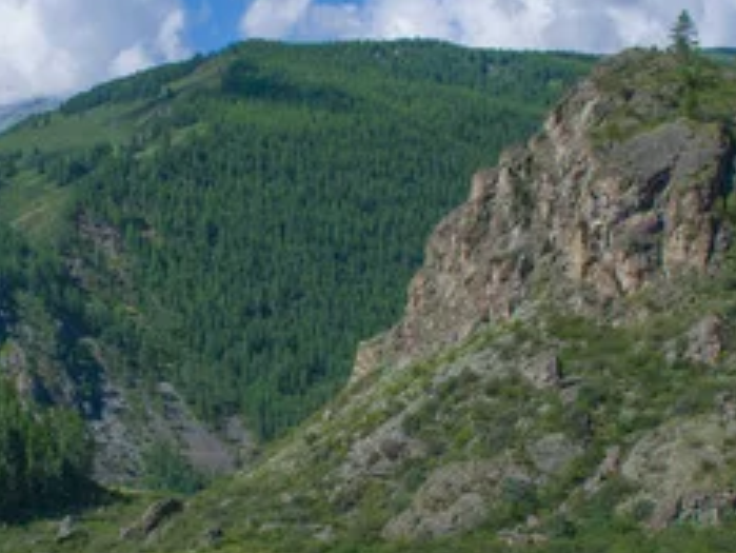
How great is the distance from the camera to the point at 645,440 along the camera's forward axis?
79.6 metres

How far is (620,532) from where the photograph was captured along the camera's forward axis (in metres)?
73.4

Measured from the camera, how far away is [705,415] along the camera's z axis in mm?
78319

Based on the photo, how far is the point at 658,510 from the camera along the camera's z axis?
2901 inches

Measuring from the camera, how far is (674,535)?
232 ft

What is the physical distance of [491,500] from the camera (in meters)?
81.2

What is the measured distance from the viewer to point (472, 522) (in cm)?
8016

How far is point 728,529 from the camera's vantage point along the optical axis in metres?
70.3

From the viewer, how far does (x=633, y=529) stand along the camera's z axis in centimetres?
7334
